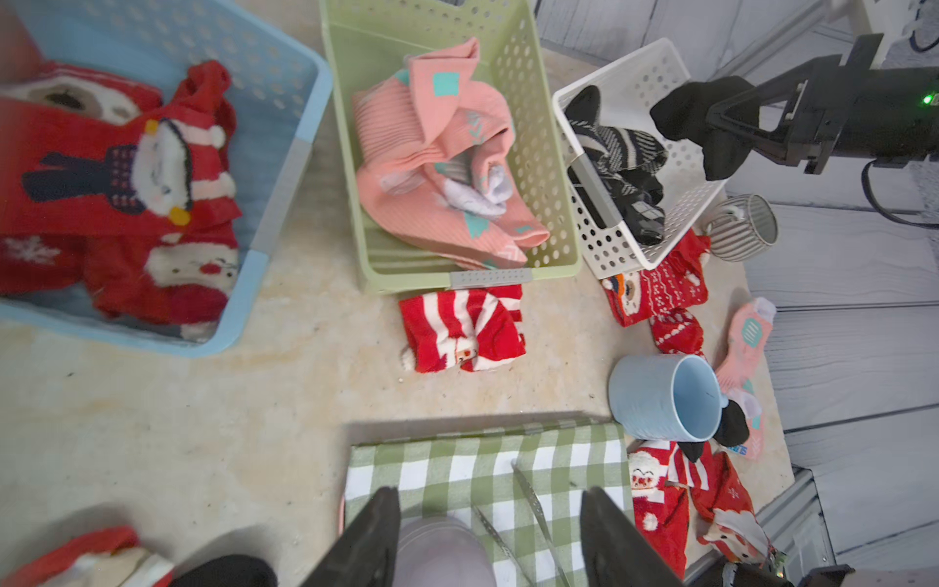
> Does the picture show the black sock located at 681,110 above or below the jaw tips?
Above.
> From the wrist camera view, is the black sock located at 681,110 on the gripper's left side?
No.
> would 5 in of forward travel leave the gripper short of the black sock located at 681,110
Yes.
